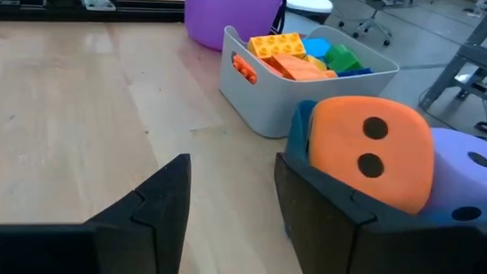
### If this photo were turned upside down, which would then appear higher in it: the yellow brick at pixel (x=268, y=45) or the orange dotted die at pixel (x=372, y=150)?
The orange dotted die

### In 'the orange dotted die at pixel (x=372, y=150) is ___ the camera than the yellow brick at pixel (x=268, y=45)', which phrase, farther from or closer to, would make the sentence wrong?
Farther from

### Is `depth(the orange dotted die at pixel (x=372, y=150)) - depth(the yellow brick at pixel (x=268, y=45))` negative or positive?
Negative

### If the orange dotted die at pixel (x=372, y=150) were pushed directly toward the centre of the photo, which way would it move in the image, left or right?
Left

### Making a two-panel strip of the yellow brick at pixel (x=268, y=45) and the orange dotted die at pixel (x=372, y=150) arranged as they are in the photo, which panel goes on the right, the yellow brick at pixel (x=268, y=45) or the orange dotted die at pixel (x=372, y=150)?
The orange dotted die

